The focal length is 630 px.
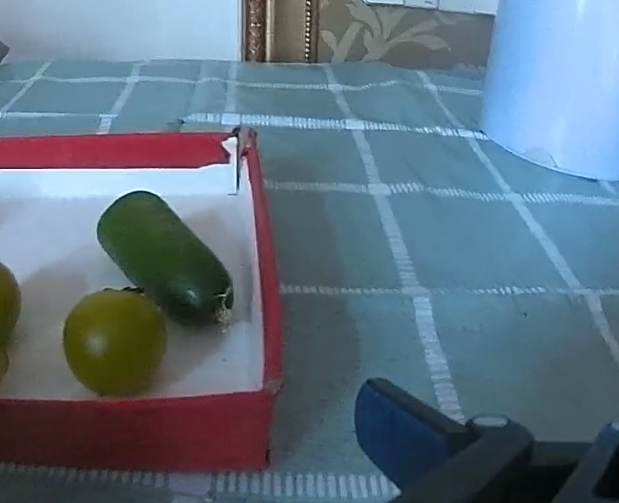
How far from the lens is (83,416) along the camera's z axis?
16.3 centimetres

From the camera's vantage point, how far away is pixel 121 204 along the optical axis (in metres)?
0.259

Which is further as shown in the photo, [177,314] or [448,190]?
[448,190]

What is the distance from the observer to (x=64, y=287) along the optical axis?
25.5cm

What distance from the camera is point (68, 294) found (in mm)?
251

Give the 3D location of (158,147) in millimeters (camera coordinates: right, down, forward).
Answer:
(-79, -55, 326)

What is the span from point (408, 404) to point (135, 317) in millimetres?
112

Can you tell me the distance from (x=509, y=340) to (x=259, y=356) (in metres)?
0.114

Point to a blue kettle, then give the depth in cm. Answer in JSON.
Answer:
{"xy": [599, 14], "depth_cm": 39.1}

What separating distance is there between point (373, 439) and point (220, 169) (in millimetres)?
231

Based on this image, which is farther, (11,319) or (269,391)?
(11,319)

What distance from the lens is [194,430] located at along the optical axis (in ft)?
0.567

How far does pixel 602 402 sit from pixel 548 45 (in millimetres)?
279

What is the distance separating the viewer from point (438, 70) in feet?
2.005

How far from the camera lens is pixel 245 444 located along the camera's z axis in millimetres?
180

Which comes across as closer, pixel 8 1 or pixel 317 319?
pixel 317 319

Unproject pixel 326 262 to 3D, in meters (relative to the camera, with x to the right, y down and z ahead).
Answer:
(0.008, 0.005, 0.303)

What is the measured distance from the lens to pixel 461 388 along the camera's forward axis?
23.3 centimetres
